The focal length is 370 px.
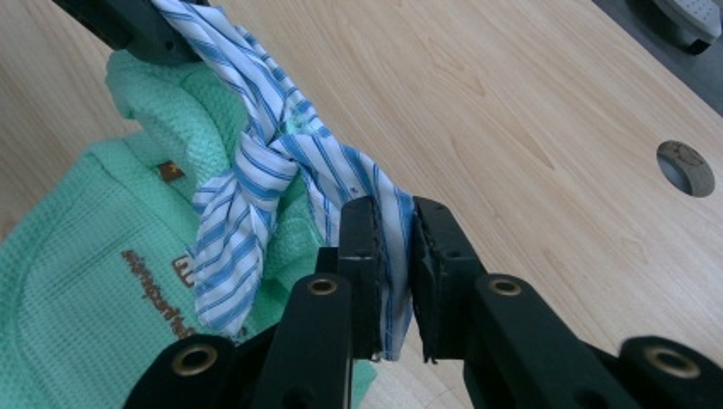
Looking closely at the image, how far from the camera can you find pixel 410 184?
0.734ft

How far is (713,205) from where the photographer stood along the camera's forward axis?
0.884 feet

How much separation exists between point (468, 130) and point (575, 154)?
82 mm

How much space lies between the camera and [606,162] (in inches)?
10.41

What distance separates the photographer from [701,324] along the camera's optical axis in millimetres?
227

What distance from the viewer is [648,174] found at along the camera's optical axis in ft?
0.879

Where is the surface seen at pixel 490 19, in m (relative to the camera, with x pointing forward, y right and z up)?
(0.301, 0.107, 0.153)

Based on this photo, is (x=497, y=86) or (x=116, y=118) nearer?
(x=116, y=118)

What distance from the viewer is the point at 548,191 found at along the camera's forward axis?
0.243 m

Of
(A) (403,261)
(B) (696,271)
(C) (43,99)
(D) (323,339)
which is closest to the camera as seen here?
(D) (323,339)

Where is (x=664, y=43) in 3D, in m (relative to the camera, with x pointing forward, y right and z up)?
(1.257, 1.041, 0.555)

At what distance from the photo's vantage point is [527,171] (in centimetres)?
24.6

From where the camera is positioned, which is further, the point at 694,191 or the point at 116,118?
the point at 694,191

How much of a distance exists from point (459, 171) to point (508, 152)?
0.139 feet

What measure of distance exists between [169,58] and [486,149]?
20.0 cm

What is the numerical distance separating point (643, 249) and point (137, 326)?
0.971ft

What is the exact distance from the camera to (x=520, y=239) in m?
0.224
